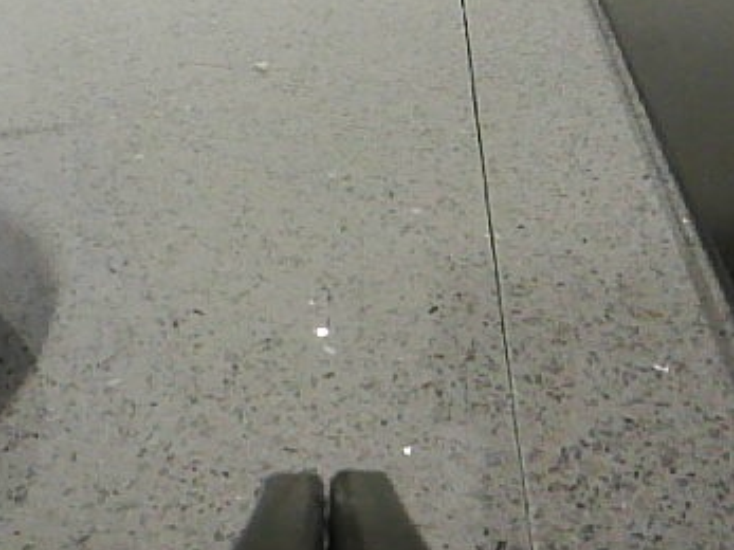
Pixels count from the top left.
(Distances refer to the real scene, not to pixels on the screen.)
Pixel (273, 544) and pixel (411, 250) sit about 21.8 centimeters from each other.
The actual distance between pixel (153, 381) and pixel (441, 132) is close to 15.7 centimeters.
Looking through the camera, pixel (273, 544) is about 9.6 centimeters away.
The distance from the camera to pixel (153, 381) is 26.9 centimeters.
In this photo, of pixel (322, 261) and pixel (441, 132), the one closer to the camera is pixel (322, 261).
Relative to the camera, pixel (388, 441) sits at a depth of 24.0 centimeters.
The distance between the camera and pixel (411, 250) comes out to 31.0 centimeters.
